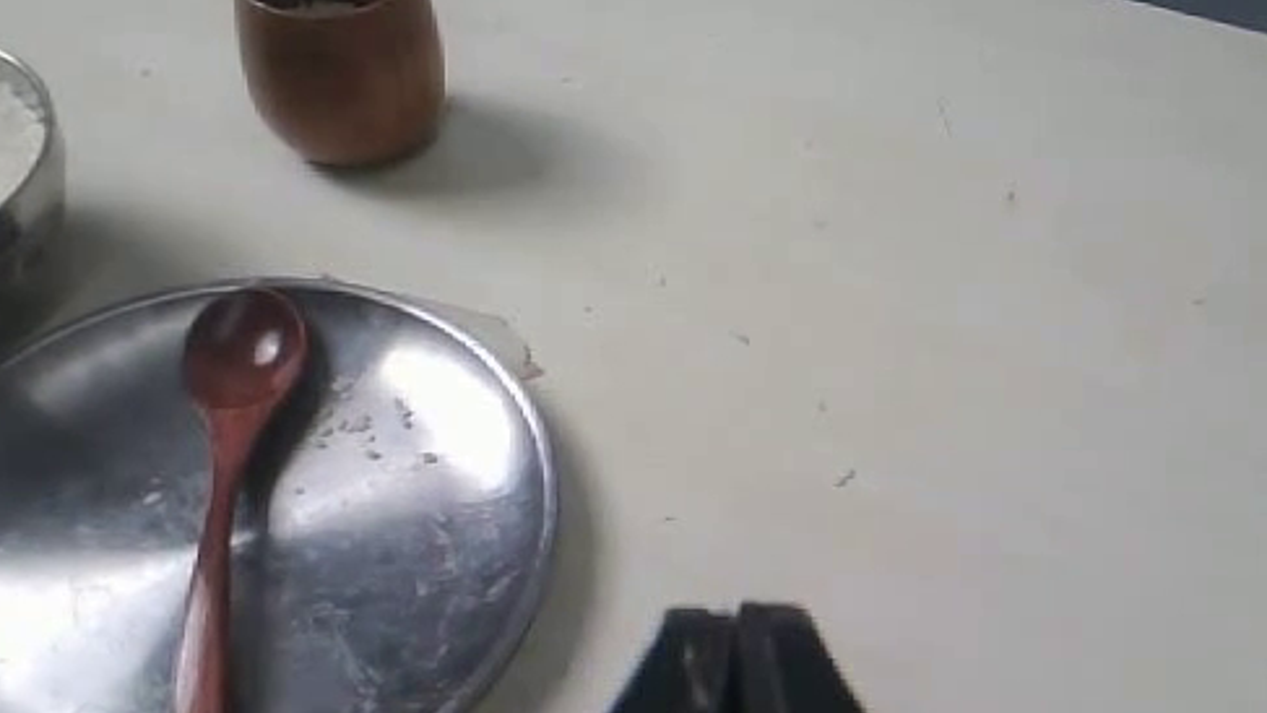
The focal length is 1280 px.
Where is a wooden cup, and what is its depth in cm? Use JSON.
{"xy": [336, 24], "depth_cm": 45.2}
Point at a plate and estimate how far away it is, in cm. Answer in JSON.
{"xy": [399, 511], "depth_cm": 40.1}
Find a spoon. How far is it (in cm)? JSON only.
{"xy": [248, 342], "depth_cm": 43.0}
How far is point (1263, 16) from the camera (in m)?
0.721
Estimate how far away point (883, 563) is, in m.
0.405
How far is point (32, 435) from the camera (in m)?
0.406
